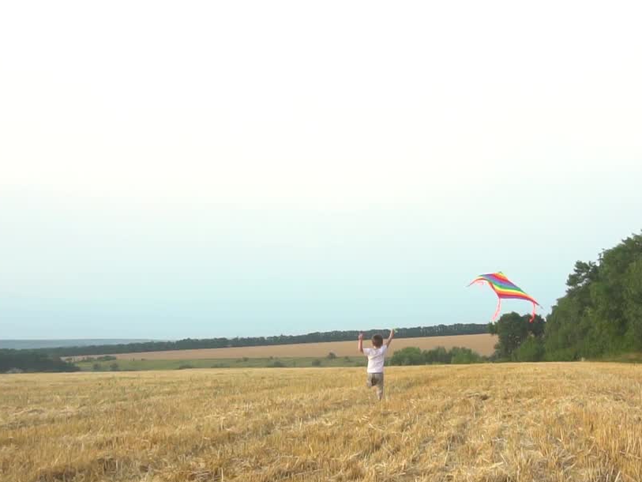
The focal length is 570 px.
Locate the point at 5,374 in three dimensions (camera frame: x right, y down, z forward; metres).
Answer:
(-24.93, 10.58, 46.83)

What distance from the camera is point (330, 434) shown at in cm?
789

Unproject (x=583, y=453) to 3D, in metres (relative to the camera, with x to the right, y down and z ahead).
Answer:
(2.79, 2.26, 5.87)

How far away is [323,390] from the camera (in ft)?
51.2

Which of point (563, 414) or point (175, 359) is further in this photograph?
point (175, 359)

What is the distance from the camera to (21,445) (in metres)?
8.23

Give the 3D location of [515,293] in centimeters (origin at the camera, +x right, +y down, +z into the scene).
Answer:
(642, 173, 1835)

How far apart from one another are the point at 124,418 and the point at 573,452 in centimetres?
811

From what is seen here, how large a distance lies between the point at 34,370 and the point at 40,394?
46.2m

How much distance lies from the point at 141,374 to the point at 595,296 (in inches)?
1908

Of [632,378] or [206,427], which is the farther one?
[632,378]

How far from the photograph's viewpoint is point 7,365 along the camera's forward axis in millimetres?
58845

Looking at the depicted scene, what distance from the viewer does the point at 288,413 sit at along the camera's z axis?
10.5 meters

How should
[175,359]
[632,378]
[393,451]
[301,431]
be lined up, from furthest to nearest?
[175,359]
[632,378]
[301,431]
[393,451]

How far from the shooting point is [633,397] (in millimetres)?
11249

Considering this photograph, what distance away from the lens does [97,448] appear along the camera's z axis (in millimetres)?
7505

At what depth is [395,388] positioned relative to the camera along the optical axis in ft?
53.8

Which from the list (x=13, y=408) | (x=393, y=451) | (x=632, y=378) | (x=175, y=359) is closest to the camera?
(x=393, y=451)

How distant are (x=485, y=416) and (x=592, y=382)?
8211 millimetres

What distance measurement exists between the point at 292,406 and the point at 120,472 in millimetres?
5960

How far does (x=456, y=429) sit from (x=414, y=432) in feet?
2.41

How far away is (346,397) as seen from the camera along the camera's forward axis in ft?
44.3

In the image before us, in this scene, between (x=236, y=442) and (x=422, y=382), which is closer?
(x=236, y=442)
